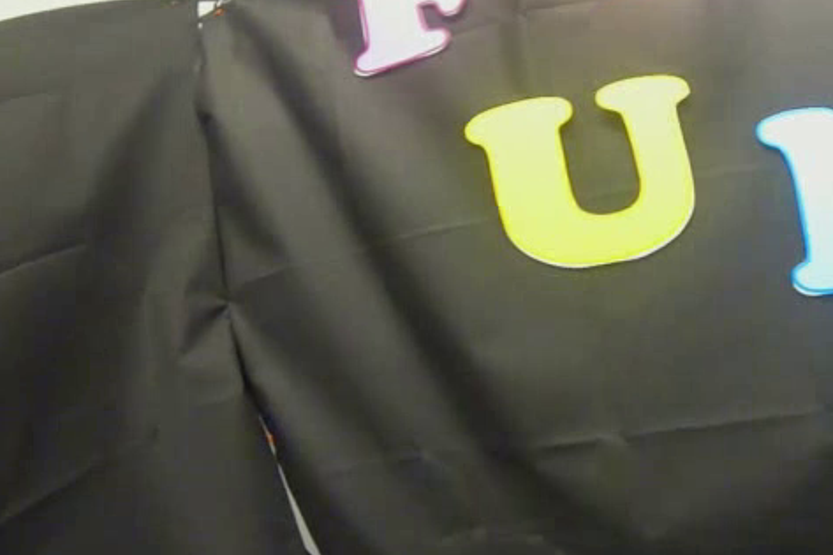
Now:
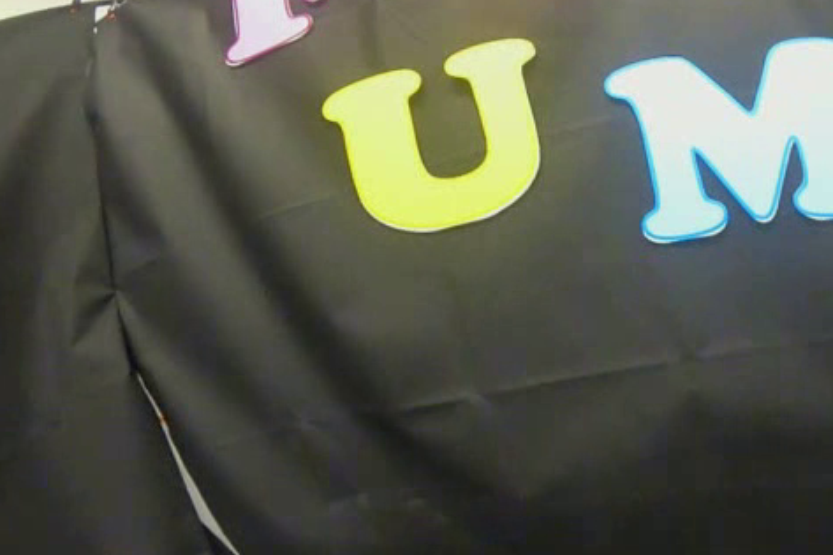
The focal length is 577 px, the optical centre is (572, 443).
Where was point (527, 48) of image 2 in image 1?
[681, 86]
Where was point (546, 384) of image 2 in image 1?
[689, 429]
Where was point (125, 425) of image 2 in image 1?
[231, 443]
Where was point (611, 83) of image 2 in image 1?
[764, 130]
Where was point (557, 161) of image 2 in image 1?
[709, 204]
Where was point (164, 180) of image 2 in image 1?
[285, 191]
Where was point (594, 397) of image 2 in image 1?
[735, 443]
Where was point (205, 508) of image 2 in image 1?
[308, 534]
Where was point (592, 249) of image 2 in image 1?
[742, 296]
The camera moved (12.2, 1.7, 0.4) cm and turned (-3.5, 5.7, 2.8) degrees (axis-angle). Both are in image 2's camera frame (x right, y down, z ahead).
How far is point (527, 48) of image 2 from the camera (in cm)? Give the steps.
In image 1: (681, 86)
Lens distortion: too large to triangulate
Depth by eye ≈ 63.1 cm
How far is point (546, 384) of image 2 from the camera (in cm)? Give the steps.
In image 1: (689, 429)
Lens distortion: small
With the camera's turn undone = (689, 429) rotated by (3.5, -5.7, -2.8) degrees = (629, 390)
Parallax in x = 629 - 546 = 83 px
Pixels from centre = 629 - 572 = 57 px
Depth = (focal length * move right - pixels from centre * move ahead) / parallax = (577 * 12.2 - 57 * 0.4) / 83 = (7039.4 - 22.8) / 83 = 7016.6 / 83 = 84.5 cm
